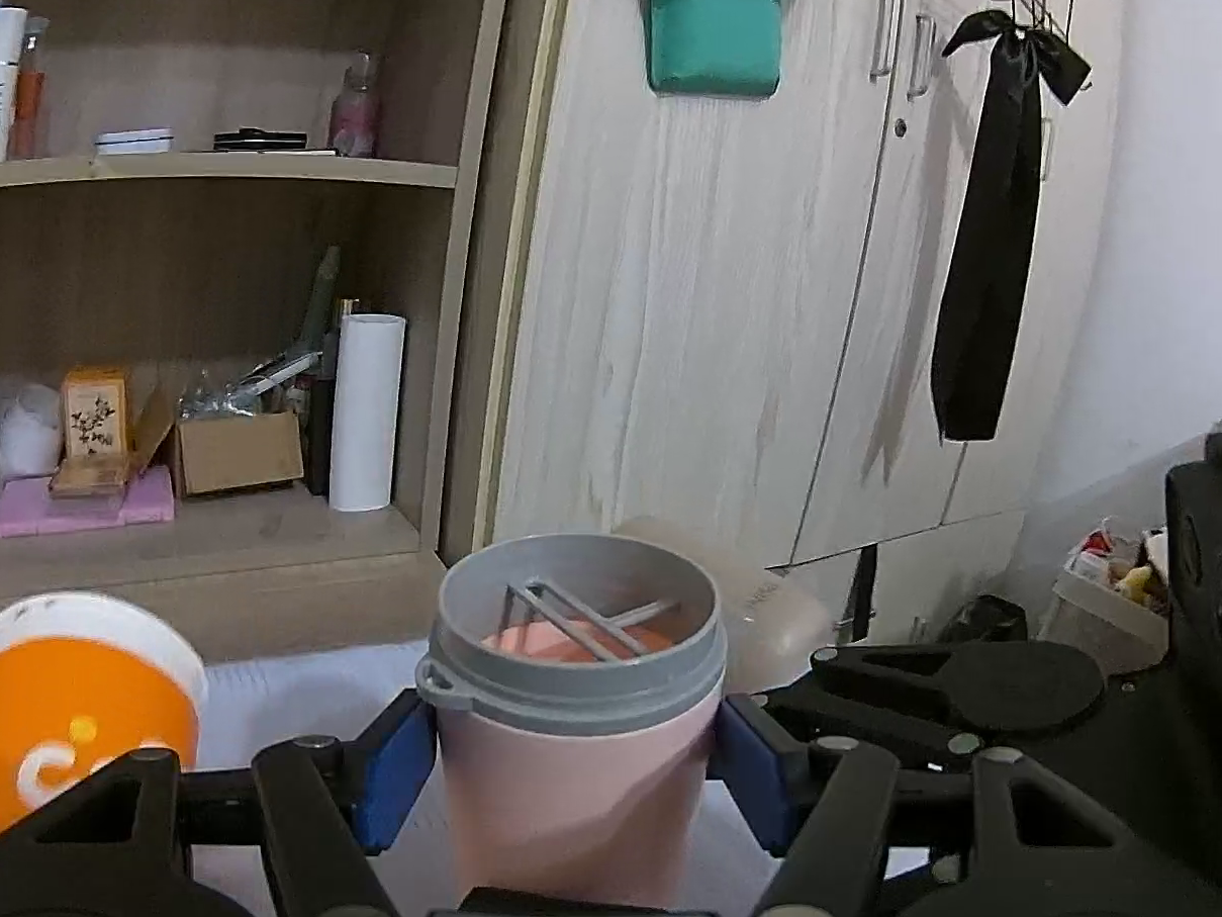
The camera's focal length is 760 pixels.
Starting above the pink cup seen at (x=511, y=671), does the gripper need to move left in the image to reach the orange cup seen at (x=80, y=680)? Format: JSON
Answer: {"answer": "yes"}
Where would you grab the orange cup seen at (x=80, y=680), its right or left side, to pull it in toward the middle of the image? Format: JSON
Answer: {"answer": "right"}
